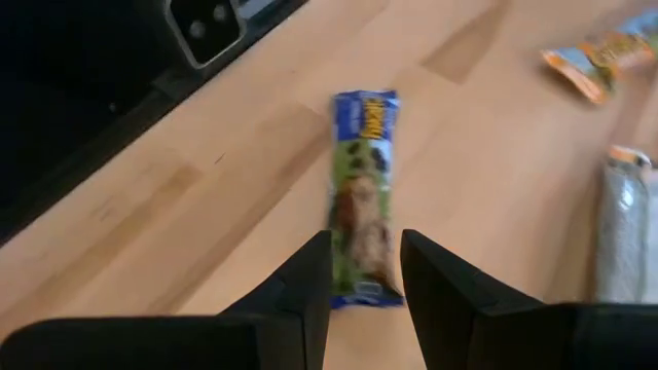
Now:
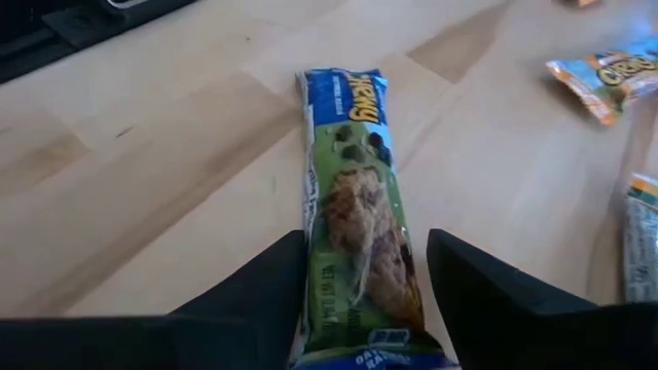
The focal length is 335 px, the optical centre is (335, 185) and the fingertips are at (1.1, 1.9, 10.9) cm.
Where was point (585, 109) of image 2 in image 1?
[578, 91]
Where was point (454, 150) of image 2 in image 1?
[460, 140]
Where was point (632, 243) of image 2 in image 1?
[605, 204]
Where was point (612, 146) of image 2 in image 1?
[602, 122]
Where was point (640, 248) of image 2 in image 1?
[609, 209]
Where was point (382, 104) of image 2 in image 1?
[389, 123]
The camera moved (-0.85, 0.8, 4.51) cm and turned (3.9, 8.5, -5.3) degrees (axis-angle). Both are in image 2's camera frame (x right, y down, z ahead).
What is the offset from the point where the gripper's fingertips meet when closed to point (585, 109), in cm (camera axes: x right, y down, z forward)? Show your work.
In image 1: (578, 91)
Lens distortion: small
Without the rotation = (578, 91) rotated by (-3.9, -8.5, 5.3) degrees = (512, 141)
Parallax in x = 512 − 585 = -73 px
Pixels from centre = 512 − 335 = 177 px
Depth = (focal length × move right − pixels from centre × move ahead) ÷ parallax = (335 × (-0.85) − 177 × 4.51) ÷ (-73) = (-284.75 − 798.27) ÷ (-73) = -1083.02 ÷ (-73) = 14.8 cm
Right of the camera ≈ 11.2 cm
Down from the camera ≈ -3.4 cm
Offset = (right, down, depth) − fingertips = (11.2, -3.4, 14.8) − (1.1, 1.9, 10.9) = (10.1, -5.3, 3.9) cm
Between the fingers? no
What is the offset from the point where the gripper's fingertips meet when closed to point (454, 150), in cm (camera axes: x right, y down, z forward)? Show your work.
In image 1: (460, 140)
Lens distortion: small
Without the rotation = (460, 140) rotated by (-3.9, -8.5, 5.3) degrees = (408, 173)
Parallax in x = 408 − 454 = -46 px
Pixels from centre = 408 − 335 = 73 px
Depth = (focal length × move right − pixels from centre × move ahead) ÷ parallax = (335 × (-0.85) − 73 × 4.51) ÷ (-46) = (-284.75 − 329.23) ÷ (-46) = -613.98 ÷ (-46) = 13.3 cm
Right of the camera = (x − centre x) × depth ÷ focal length = (454 − 335) × 13.3 ÷ 335 = 4.7 cm
Down from the camera = (y − centre y) × depth ÷ focal length = (150 − 185) × 13.3 ÷ 335 = -1.4 cm
Offset = (right, down, depth) − fingertips = (4.7, -1.4, 13.3) − (1.1, 1.9, 10.9) = (3.6, -3.3, 2.4) cm
Between the fingers? no
